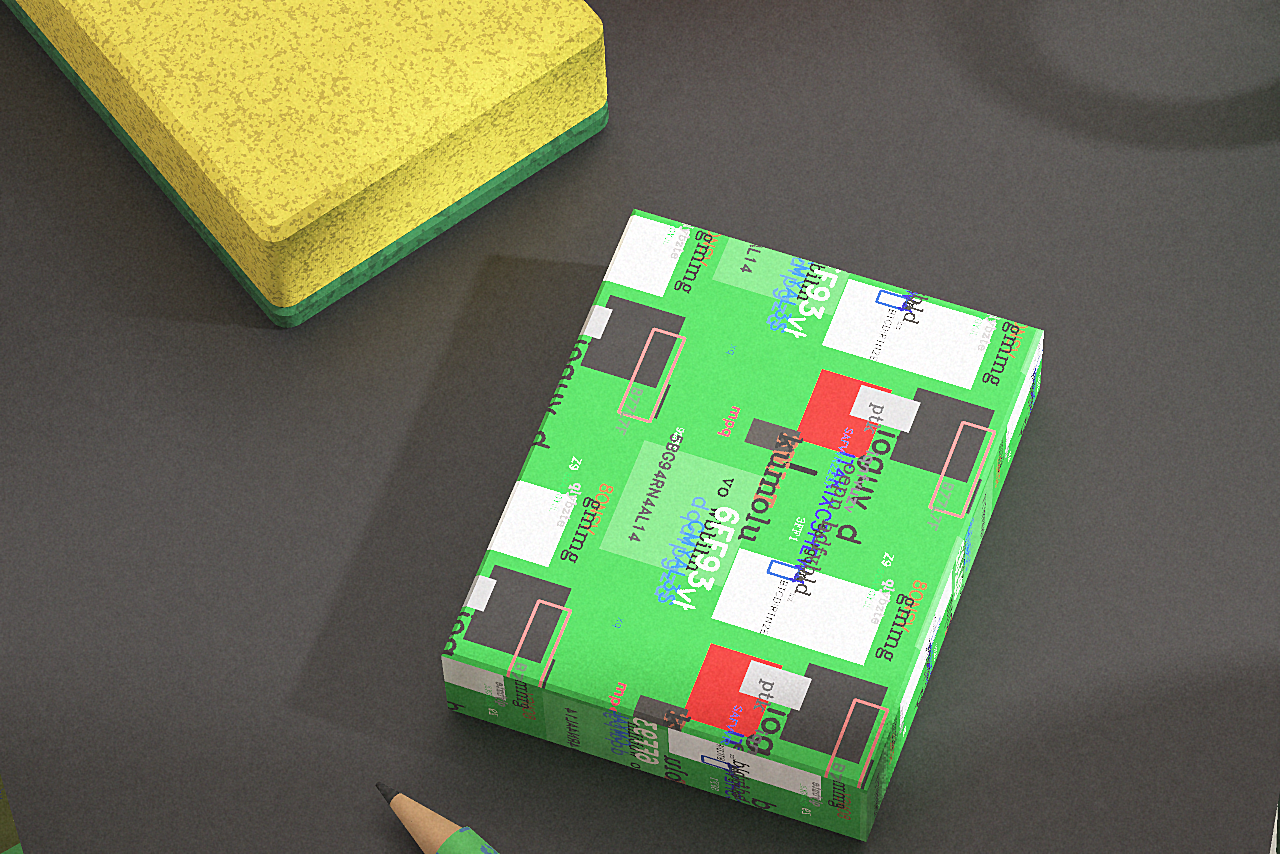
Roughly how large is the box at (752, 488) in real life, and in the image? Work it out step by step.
Real span ≈ 9.5 cm
Edge pixels: (645, 771), (837, 269)
Span in pixels = √((837 − 645)² + (771 − 269)²) = 537 px
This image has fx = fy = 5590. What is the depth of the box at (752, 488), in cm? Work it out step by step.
Distance = focal length × real span / span in pixels = 5590 × 9.5 / 537 = 98.9 cm
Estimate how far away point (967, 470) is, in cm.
94.1
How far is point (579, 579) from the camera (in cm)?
93.3
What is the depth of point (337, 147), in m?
0.964
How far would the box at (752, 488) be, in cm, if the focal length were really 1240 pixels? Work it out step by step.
Distance = focal length × real span / span in pixels = 1240 × 9.5 / 537 = 21.9 cm
